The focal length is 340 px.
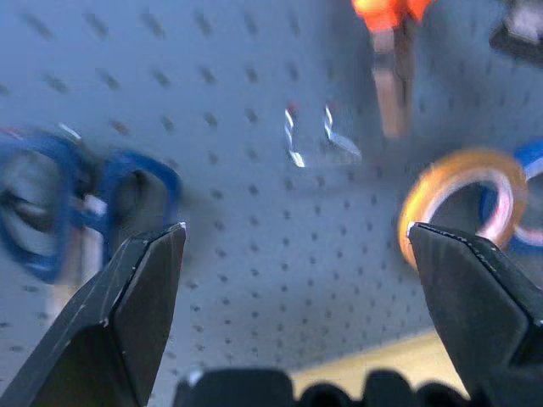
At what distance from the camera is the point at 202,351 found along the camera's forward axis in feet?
0.897

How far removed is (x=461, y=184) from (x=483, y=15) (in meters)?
0.105

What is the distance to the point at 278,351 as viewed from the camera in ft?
0.984

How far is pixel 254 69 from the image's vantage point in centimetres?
18.0

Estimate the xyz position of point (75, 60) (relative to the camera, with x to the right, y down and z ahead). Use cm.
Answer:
(-9.1, -6.8, 15.4)

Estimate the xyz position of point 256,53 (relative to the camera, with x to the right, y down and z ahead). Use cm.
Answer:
(-0.8, -8.1, 17.7)

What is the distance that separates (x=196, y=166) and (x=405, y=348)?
29.3 centimetres

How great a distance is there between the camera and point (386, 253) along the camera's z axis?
0.917 ft

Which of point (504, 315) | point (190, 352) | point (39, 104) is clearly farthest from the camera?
point (190, 352)

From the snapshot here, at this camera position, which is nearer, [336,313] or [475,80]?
[475,80]

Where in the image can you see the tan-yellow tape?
(458,199)

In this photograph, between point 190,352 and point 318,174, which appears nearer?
point 318,174

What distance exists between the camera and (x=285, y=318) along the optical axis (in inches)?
11.11

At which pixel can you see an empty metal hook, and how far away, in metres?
(290, 134), 0.202 metres

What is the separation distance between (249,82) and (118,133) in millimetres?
74

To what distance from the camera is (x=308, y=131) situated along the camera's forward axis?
8.04 inches

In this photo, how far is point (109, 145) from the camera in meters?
0.171

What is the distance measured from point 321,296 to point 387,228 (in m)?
0.079

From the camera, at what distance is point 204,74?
17.3 centimetres
